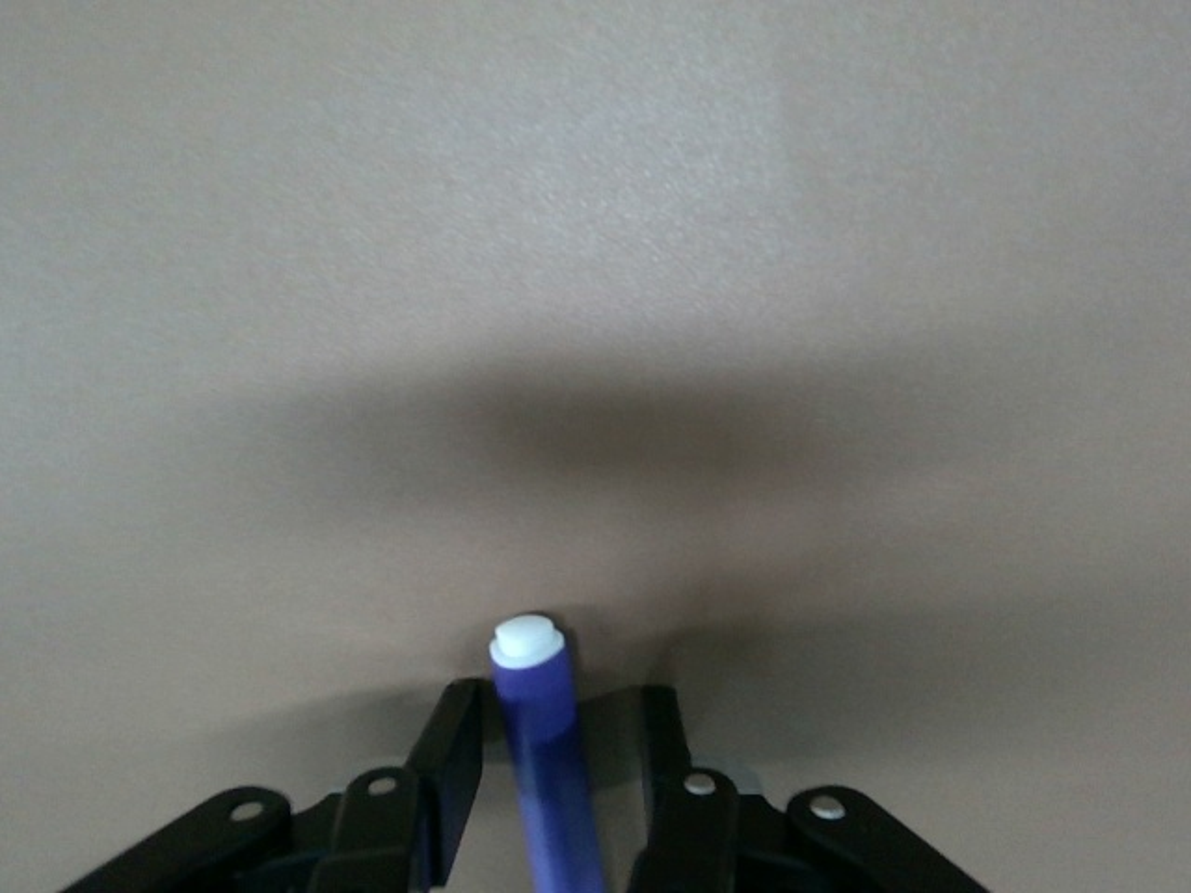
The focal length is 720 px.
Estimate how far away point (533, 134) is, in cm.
13.1
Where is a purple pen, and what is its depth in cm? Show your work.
Pixel: (531, 665)
Opposite edges: (513, 761), (581, 750)
Apparent size = √((581 - 513)² + (761 - 750)²) = 69 px
Physical size ≈ 1.4 cm
Distance from the camera = focal length × physical size / apparent size = 720 × 1.4 / 69 = 14.6 cm
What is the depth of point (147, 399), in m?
0.143
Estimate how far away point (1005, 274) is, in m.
0.133
